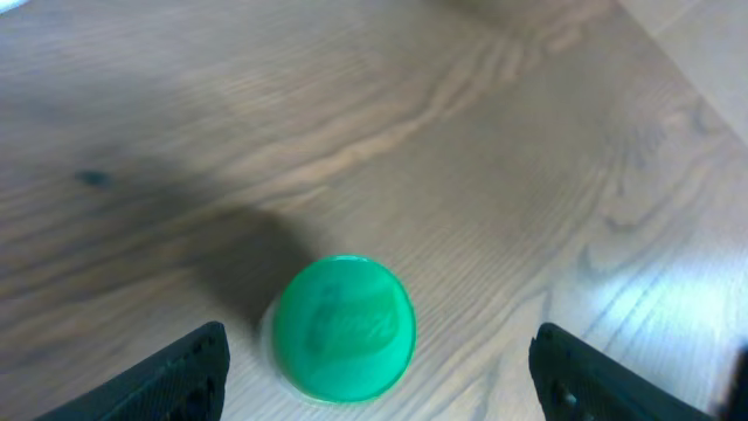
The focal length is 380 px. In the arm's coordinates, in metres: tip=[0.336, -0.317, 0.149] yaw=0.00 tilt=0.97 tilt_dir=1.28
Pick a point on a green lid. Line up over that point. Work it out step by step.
Green lid: at (344, 322)
Going straight down, the gripper lands at: (305, 364)
Gap right in the image ≈ 0.015 m
Gap up in the image ≈ 0.017 m
Image right, in the arm's axes = (cos(yaw), sin(yaw)) = (cos(0.00), sin(0.00)) = (1.000, 0.000)
Image up, in the arm's axes = (-sin(yaw), cos(yaw)) = (0.000, 1.000)
Move = gap right * image right + gap up * image up = 0.015 * (1.000, 0.000) + 0.017 * (0.000, 1.000) = (0.015, 0.017) m
Goal = tip + move = (0.336, -0.317) + (0.015, 0.017) = (0.351, -0.300) m
Length of the move = sqrt(0.015^2 + 0.017^2) = 0.023 m
Lined up to begin with (within 0.02 m)? 0.023 >= 0.02, so no
